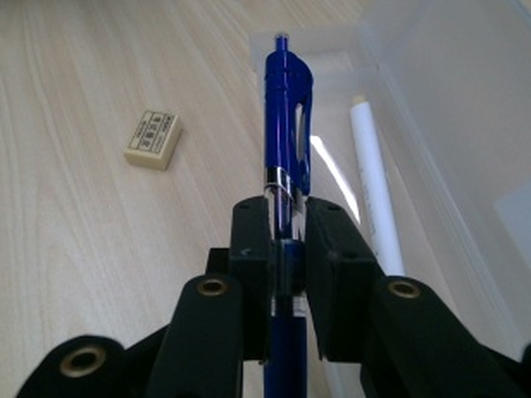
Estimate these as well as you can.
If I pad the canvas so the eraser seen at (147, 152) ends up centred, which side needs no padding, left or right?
Right
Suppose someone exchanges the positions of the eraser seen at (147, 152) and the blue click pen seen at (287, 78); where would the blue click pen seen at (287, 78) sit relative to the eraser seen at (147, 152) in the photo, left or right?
Left
